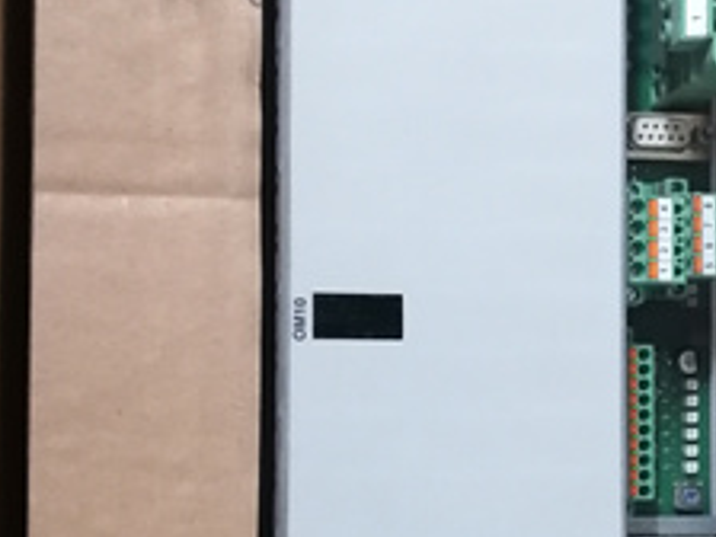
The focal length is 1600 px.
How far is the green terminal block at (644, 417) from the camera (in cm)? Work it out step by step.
Endpoints: (642, 343), (642, 510)
True span ≈ 4.3 cm
Span in the image = 510 - 343 = 167 px
Distance = focal length × true span / span in the image = 1600 × 4.3 / 167 = 41.2 cm
